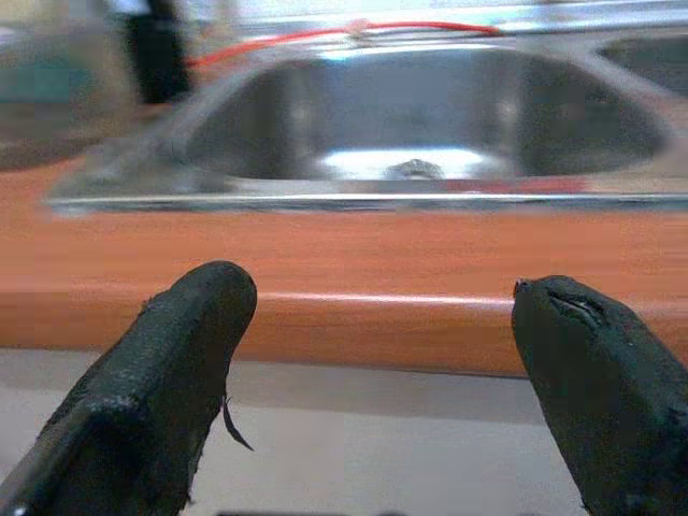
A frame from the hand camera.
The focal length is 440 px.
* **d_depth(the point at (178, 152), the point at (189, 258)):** 10.8 cm
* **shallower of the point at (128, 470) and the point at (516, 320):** the point at (128, 470)
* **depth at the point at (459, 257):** 16.8 cm
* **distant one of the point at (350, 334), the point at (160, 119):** the point at (160, 119)
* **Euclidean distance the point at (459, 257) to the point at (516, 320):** 6.9 cm
